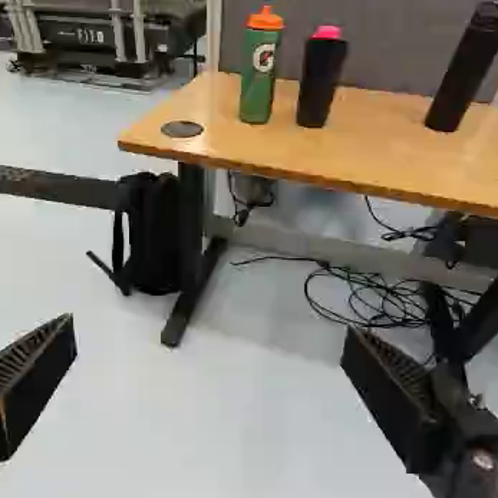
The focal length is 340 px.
width of the black tumbler: 8 cm
the backpack vs the black tumbler nearer: The black tumbler
the wooden table–the green bottle at [259, 73] distance: 36 cm
depth reading for the wooden table: 62 cm
